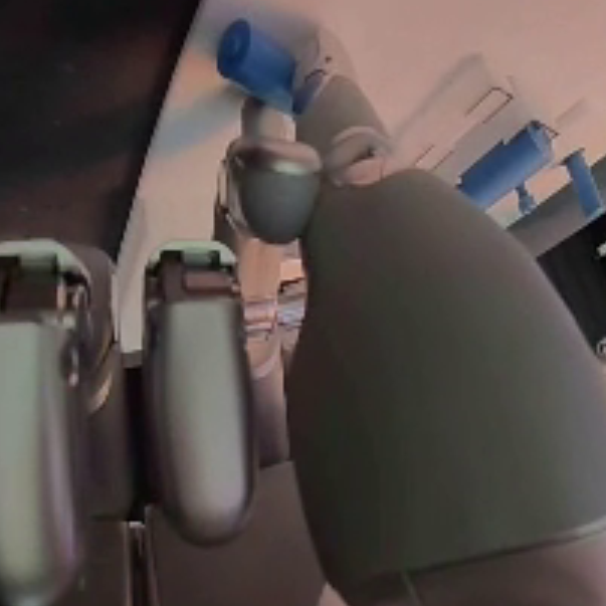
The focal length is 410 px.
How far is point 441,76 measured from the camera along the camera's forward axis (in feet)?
0.475

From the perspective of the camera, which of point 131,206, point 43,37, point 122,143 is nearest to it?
point 43,37

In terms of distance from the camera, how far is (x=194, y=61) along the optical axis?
0.108 metres

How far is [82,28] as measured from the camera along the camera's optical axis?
90 millimetres

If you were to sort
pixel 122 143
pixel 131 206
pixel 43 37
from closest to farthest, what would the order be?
pixel 43 37 → pixel 122 143 → pixel 131 206

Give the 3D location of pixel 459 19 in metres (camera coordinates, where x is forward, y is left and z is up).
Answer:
(0.119, -0.054, 0.079)

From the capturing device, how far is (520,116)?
0.155 m

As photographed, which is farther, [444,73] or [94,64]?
[444,73]

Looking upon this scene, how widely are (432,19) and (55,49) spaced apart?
0.119 meters

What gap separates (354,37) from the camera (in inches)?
4.58

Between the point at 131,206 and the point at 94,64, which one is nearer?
the point at 94,64

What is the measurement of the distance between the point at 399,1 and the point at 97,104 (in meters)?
0.099

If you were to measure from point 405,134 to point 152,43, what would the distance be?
116 millimetres

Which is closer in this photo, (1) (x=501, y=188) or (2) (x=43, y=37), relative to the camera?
(2) (x=43, y=37)

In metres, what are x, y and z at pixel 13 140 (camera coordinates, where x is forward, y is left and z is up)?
(0.112, 0.098, 0.039)

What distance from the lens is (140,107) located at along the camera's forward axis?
0.120m

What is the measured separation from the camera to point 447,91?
153 mm

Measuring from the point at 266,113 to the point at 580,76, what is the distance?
177mm

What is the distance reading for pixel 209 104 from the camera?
0.124 meters

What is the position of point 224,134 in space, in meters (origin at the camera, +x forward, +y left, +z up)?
(0.139, 0.029, 0.048)

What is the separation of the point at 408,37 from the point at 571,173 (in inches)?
8.03

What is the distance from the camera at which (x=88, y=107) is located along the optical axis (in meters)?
0.113

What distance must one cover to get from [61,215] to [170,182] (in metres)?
0.050
